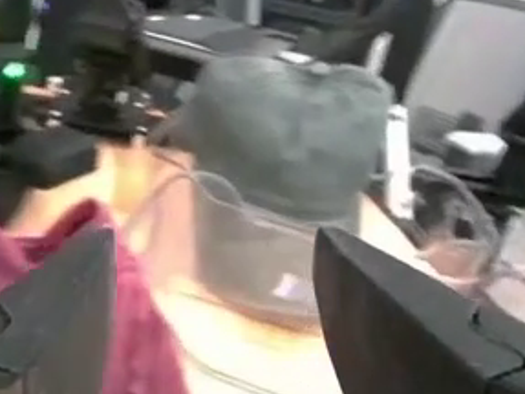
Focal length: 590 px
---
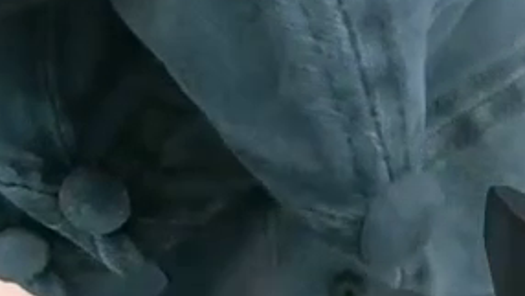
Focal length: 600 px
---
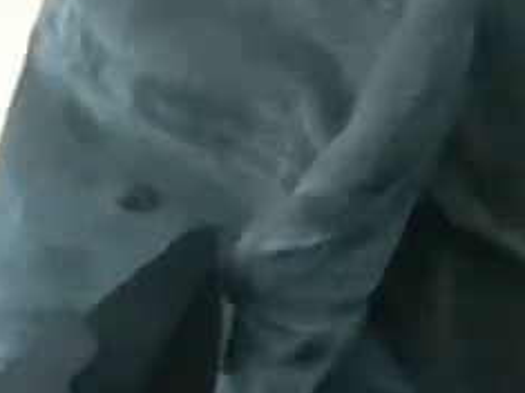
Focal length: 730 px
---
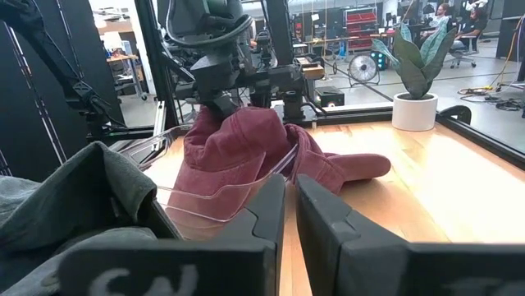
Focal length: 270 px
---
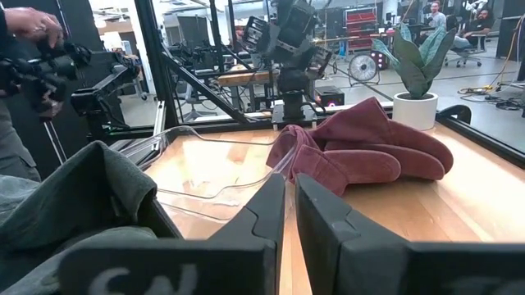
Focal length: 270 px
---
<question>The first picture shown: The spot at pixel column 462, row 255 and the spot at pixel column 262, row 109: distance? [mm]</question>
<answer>183 mm</answer>
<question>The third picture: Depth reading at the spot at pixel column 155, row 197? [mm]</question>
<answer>118 mm</answer>
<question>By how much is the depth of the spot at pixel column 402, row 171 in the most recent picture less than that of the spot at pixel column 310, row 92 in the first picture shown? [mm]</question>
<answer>87 mm</answer>
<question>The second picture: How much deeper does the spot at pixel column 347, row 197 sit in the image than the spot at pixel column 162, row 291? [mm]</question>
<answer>23 mm</answer>
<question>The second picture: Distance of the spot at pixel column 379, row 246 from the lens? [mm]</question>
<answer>95 mm</answer>
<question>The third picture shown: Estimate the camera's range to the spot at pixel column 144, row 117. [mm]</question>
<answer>115 mm</answer>
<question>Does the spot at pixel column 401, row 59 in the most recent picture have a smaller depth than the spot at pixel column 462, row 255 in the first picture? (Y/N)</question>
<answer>N</answer>
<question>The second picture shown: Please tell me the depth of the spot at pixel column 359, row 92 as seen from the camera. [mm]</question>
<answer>86 mm</answer>
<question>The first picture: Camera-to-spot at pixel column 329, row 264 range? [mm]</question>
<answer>105 mm</answer>
